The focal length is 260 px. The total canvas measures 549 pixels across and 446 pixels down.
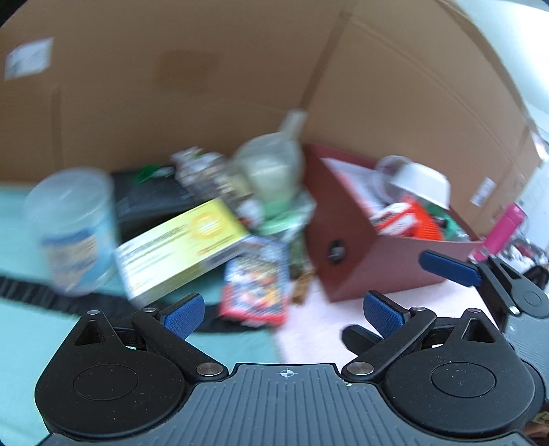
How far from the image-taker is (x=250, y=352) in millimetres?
200

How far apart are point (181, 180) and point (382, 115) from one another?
305 millimetres

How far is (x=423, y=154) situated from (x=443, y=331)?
438 millimetres

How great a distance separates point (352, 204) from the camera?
247 mm

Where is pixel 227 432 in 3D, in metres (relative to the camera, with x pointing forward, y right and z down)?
(0.039, -0.012, 0.040)

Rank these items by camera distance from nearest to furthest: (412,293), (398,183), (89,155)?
1. (89,155)
2. (412,293)
3. (398,183)

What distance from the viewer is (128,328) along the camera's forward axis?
0.253 ft

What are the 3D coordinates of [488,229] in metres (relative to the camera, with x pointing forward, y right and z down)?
(0.739, 0.761, -0.016)

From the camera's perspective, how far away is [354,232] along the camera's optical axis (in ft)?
0.80

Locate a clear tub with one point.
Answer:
(74,223)

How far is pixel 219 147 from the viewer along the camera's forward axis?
316 mm

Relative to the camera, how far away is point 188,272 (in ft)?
0.69

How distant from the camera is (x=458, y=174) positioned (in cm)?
48.2

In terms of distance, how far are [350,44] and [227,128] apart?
7.89 inches

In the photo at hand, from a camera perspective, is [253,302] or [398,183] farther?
[398,183]

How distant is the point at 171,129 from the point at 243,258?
0.19m

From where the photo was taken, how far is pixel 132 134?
0.26 metres

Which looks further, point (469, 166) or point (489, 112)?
point (469, 166)

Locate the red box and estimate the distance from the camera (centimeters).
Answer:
(347, 240), 25.2 centimeters
